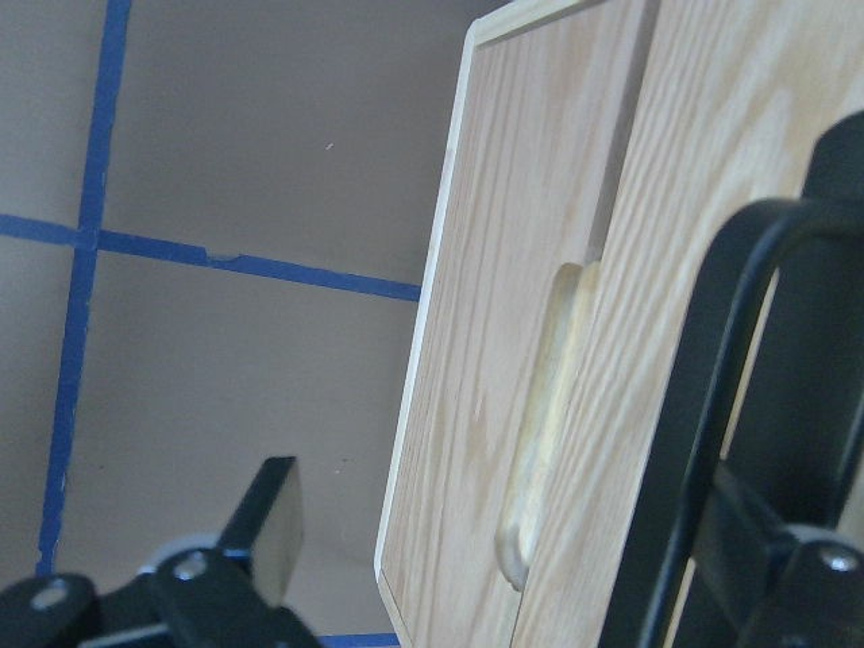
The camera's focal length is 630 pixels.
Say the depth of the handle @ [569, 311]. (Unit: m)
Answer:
Approximately 0.224m.
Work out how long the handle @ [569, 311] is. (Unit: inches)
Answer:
4.8in.
